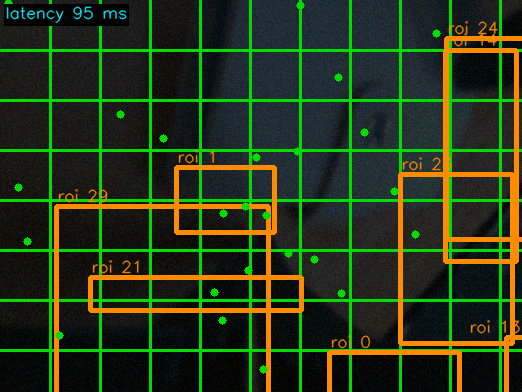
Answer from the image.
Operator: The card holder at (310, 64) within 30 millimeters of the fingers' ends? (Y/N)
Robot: N
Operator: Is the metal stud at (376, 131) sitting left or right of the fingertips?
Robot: Right for the metal stud at (376, 131).
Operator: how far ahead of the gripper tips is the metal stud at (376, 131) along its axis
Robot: Looks like 19 millimeters.
